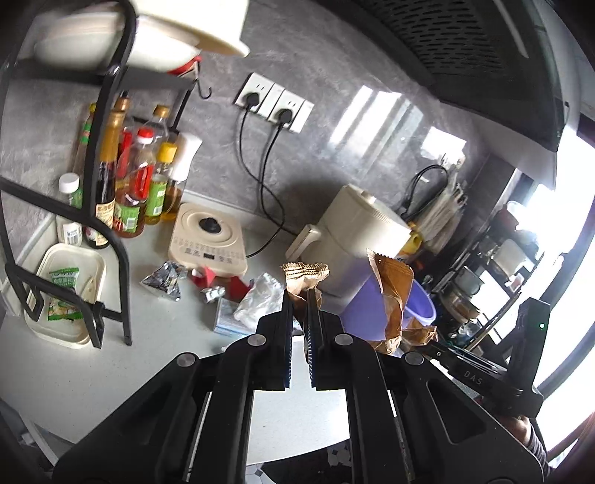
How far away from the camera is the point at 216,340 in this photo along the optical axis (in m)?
0.33

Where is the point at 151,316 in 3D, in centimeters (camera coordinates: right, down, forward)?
(-22.8, 12.1, 29.3)

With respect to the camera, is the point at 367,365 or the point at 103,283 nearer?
the point at 367,365

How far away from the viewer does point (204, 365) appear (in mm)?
68

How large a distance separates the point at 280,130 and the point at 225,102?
0.15m

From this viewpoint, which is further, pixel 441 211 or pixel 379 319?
pixel 441 211

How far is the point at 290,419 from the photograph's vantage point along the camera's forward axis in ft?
0.88

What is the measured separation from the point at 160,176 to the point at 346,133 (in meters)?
0.48

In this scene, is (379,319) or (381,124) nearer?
(379,319)

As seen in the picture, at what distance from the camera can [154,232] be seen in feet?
1.44

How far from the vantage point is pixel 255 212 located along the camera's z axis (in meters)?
0.65

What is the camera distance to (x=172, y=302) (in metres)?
0.34

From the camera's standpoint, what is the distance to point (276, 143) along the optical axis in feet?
1.79

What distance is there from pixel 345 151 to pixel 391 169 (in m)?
0.19

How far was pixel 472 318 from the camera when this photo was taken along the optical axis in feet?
2.30

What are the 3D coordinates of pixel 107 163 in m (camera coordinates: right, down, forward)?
(-0.297, -0.118, 0.253)

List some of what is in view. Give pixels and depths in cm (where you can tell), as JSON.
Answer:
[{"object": "red scrap", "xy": [208, 277], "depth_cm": 39.7}, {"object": "small brown paper wrapper", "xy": [305, 277], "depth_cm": 14.0}, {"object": "purple bucket", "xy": [422, 311]}, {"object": "tray", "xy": [93, 261]}]

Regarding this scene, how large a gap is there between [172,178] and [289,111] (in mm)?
311
